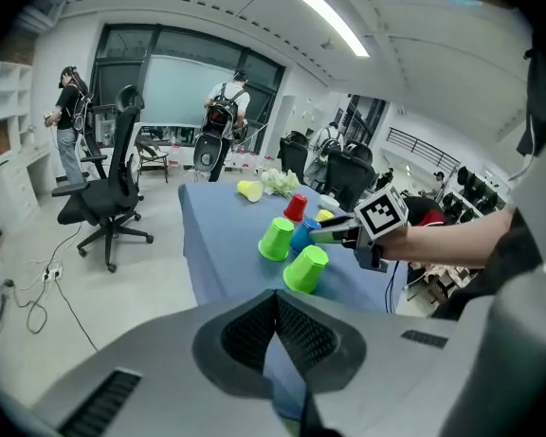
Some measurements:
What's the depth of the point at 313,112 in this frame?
Around 106 inches.
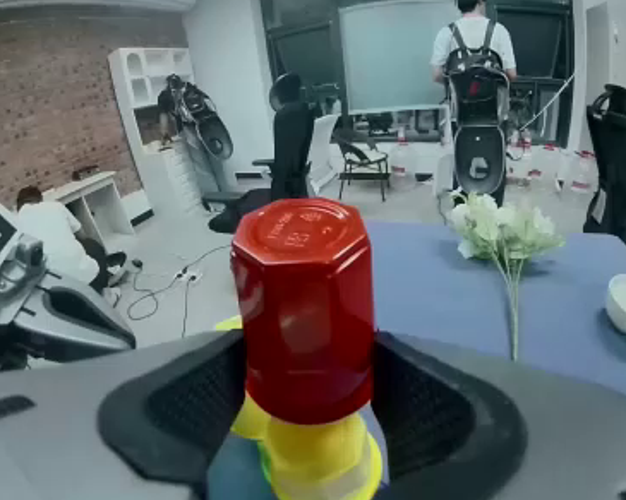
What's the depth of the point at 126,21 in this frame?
Around 74 inches.
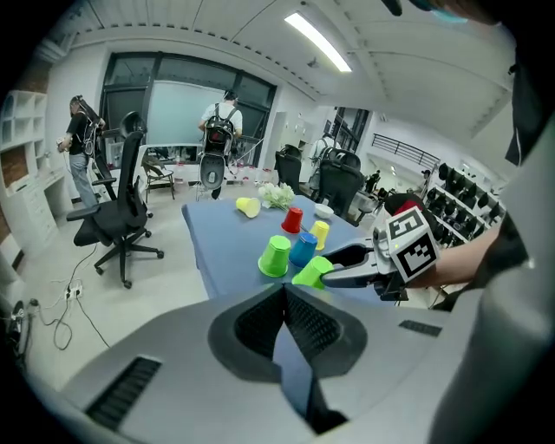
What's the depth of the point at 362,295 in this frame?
Around 11 inches.
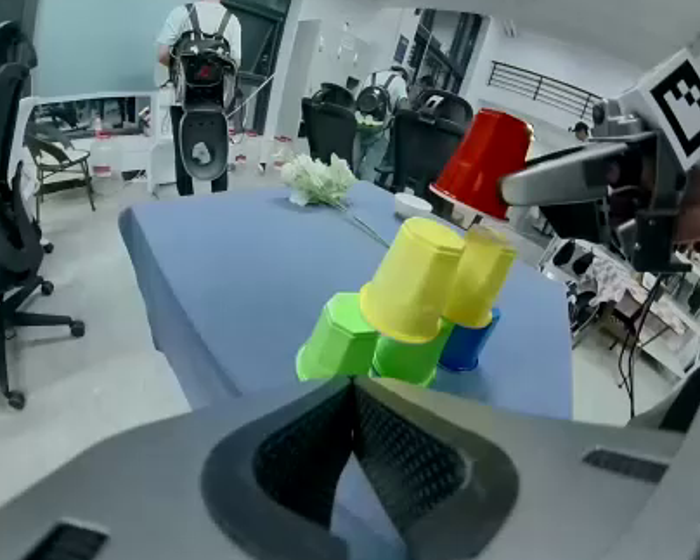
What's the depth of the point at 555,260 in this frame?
Around 79 inches.
